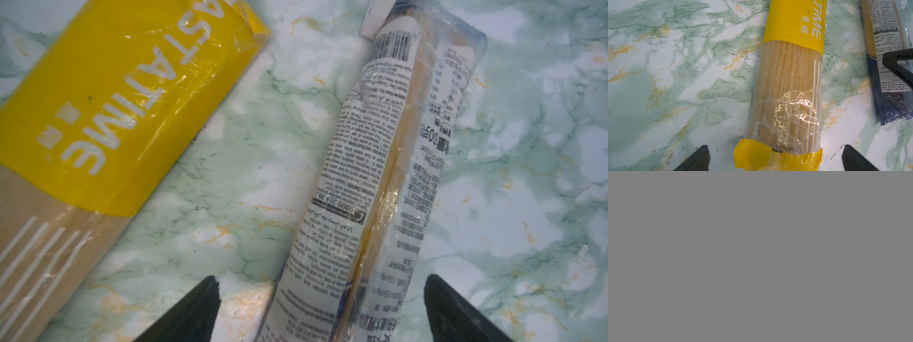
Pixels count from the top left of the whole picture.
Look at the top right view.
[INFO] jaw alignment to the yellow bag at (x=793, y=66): Right: 0.02 metres / up: 0.03 metres
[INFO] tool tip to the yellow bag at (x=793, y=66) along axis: 0.07 metres
